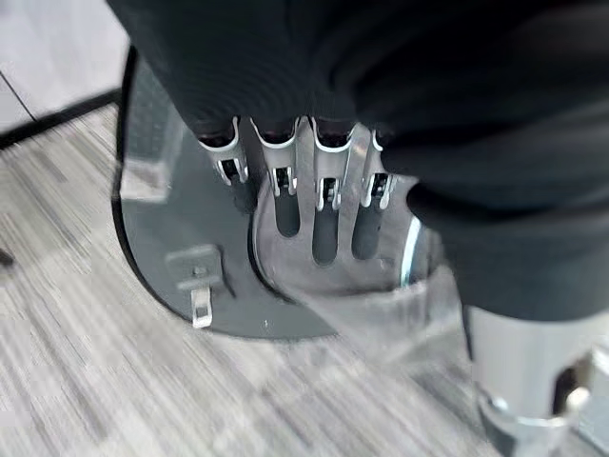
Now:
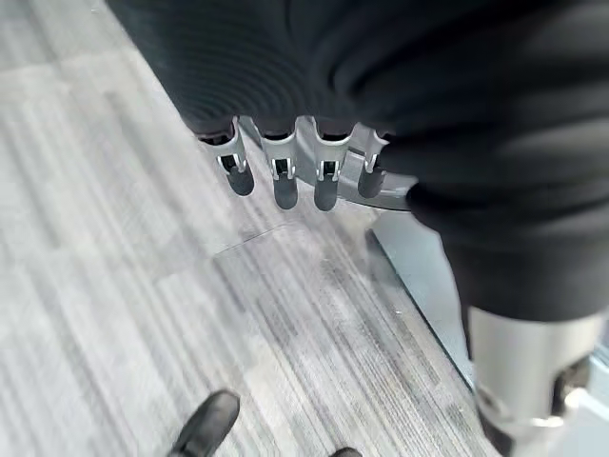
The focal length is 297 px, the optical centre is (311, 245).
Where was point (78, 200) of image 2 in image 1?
[117, 383]
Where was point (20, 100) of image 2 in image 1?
[51, 296]
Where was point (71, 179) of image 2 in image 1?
[108, 361]
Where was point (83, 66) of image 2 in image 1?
[104, 245]
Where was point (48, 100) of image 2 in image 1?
[76, 288]
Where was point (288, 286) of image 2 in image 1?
[354, 413]
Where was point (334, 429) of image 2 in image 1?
out of view
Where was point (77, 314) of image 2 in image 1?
out of view
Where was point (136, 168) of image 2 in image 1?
[168, 329]
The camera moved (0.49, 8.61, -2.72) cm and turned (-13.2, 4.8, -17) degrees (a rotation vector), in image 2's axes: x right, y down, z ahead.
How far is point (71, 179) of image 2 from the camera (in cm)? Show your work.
Match in image 1: (108, 361)
Lens distortion: small
Corrected for the turn = (108, 361) rotated by (13.2, -4.8, 17) degrees = (62, 225)
Shift in y = 225 - 179 = 46 px
Pixels from centre = 225 - 245 = -20 px
Depth = (focal length × move down - pixels from centre × move ahead) / shift = (297 × 8.61 - (-20) × (-2.72)) / 46 = (2557.17 - 54.4) / 46 = 2502.77 / 46 = 54.4 cm
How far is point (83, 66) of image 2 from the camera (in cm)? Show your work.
Match in image 1: (104, 245)
Lens distortion: small
Corrected for the turn = (104, 245) rotated by (13.2, -4.8, 17) degrees = (73, 101)
Shift in y = 101 - 66 = 35 px
Pixels from centre = 101 - 245 = -144 px
Depth = (focal length × move down - pixels from centre × move ahead) / shift = (297 × 8.61 - (-144) × (-2.72)) / 35 = (2557.17 - 391.68) / 35 = 2165.49 / 35 = 61.9 cm
